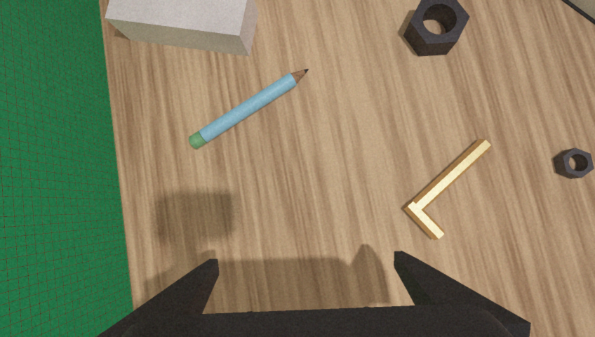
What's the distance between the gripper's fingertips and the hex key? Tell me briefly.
About 9.9 centimeters from the hex key.
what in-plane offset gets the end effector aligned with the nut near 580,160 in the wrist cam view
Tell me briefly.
It needs 17.1 centimeters to the right and 4.6 centimeters up.
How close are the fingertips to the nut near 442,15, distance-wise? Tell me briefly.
approx 18.3 centimeters
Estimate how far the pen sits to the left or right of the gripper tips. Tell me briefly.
3.9 centimeters to the left, more or less.
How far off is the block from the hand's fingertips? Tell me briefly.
I'd put it at 16.5 centimeters.
